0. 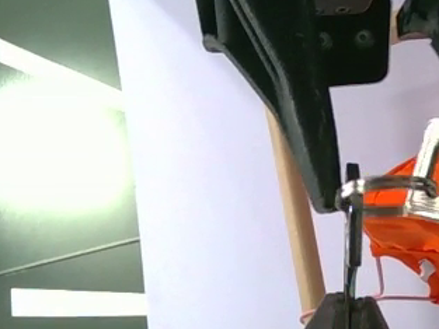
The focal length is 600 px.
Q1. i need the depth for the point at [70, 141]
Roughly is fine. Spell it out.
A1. Forty-six inches.

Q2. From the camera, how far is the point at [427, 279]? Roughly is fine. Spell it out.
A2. Twenty-one inches.

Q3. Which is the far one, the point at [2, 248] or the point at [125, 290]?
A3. The point at [2, 248].

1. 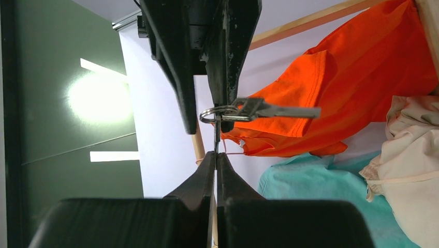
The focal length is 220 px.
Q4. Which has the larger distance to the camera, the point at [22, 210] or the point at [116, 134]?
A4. The point at [22, 210].

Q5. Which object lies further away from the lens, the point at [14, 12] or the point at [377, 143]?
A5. The point at [14, 12].

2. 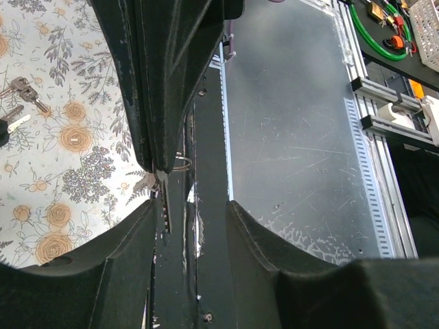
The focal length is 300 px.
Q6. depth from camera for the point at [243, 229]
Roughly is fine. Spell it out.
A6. Four inches.

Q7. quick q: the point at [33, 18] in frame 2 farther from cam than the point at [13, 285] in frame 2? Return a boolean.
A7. True

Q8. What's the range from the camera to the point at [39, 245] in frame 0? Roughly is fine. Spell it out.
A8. Forty-seven inches.

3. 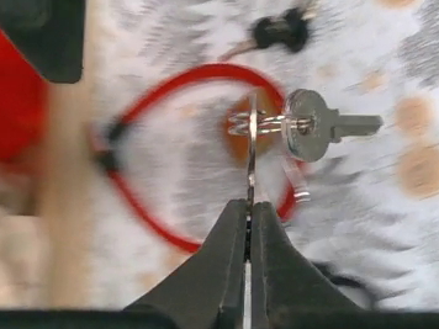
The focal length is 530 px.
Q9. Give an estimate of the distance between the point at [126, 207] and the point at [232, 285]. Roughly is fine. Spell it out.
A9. Eighteen inches.

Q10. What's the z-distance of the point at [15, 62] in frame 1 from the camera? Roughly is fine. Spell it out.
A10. Fifty-two inches.

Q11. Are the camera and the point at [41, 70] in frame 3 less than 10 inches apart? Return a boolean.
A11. True

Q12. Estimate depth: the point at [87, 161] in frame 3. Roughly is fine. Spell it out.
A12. Twenty-two inches.

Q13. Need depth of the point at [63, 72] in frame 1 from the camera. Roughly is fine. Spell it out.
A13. Forty-six inches.

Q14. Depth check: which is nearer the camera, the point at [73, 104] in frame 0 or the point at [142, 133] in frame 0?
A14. The point at [142, 133] in frame 0.

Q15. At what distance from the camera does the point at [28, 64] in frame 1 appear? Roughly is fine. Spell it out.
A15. Fifty inches.

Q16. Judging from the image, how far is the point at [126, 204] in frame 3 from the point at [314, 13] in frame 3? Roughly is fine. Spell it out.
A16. Ten inches.

